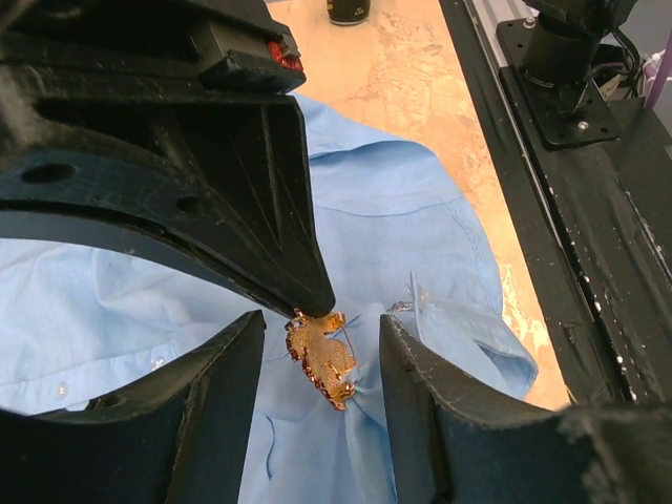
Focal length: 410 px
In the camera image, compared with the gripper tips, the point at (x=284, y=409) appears lower.
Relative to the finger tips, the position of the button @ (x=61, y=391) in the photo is lower.
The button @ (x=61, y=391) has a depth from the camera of 32.4 centimetres.
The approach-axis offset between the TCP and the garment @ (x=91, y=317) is 11.2 centimetres.
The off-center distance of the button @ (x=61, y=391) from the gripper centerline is 21.7 centimetres to the left.
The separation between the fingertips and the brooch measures 1.2 centimetres.
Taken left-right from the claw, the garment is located 20.6 centimetres to the left.
